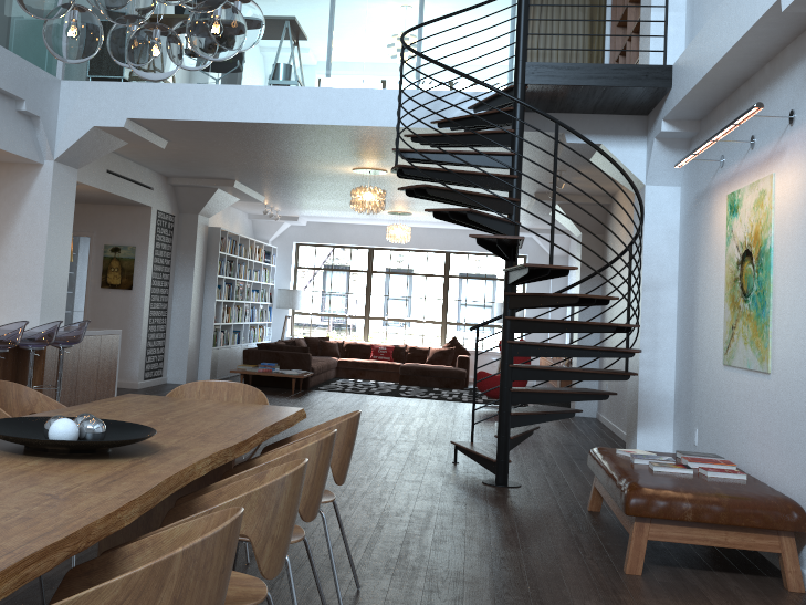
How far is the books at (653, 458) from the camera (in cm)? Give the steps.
Edge pixels: (630, 459), (674, 457)
Actual span: about 27.3 cm
Apparent span = sqrt((674 - 630)^2 + (459 - 457)^2) = 44 px
Focal length: about 980 px
Depth = focal length * actual span / apparent span = 980 * 27.3 / 44 = 608.0 cm
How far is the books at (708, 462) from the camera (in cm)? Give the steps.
Edge pixels: (680, 461), (736, 465)
Actual span: about 34.4 cm
Apparent span = sqrt((736 - 680)^2 + (465 - 461)^2) = 56 px
Depth = focal length * actual span / apparent span = 980 * 34.4 / 56 = 602.0 cm
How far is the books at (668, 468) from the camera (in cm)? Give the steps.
Edge pixels: (648, 466), (693, 470)
Actual span: about 26.6 cm
Apparent span = sqrt((693 - 648)^2 + (470 - 466)^2) = 45 px
Depth = focal length * actual span / apparent span = 980 * 26.6 / 45 = 579.3 cm
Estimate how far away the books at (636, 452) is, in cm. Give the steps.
Edge pixels: (615, 452), (655, 453)
Actual span: about 25.6 cm
Apparent span = sqrt((655 - 615)^2 + (453 - 452)^2) = 40 px
Depth = focal length * actual span / apparent span = 980 * 25.6 / 40 = 627.2 cm
